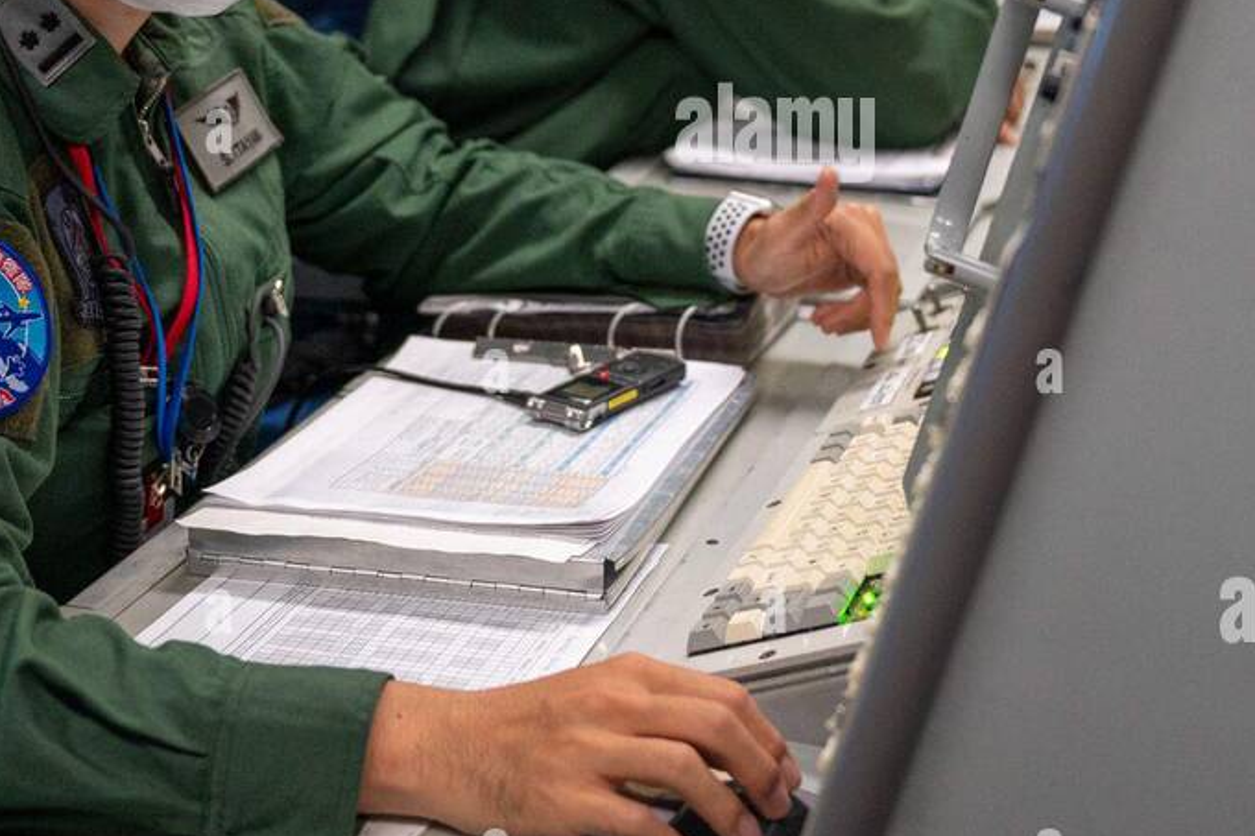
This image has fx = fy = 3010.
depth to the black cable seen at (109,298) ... 1.7m
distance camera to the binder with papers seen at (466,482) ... 1.8m
